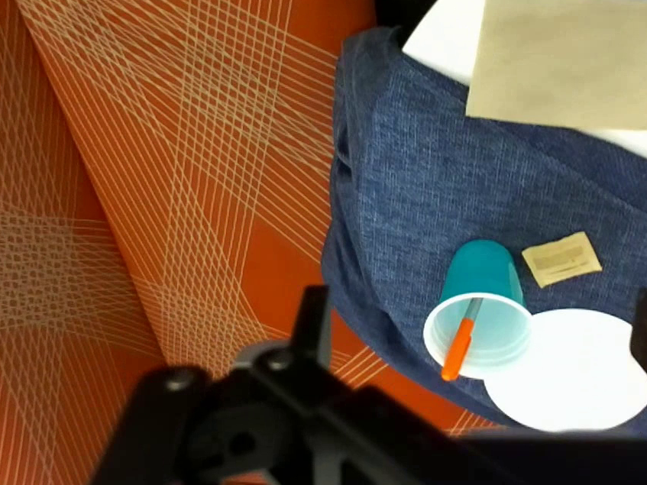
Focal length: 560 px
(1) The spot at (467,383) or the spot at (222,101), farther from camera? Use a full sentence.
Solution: Between the spot at (222,101) and the spot at (467,383), the one that lies farther from the camera is the spot at (222,101).
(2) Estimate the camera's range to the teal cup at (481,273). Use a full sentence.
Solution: From the viewpoint of this photo, the teal cup at (481,273) is 19.1 inches away.
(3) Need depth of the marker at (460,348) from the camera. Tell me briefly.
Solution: The depth of the marker at (460,348) is 17.8 inches.
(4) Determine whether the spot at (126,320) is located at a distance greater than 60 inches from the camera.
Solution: No
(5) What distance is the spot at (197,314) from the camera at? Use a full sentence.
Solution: The camera's distance to the spot at (197,314) comes out to 41.3 inches.
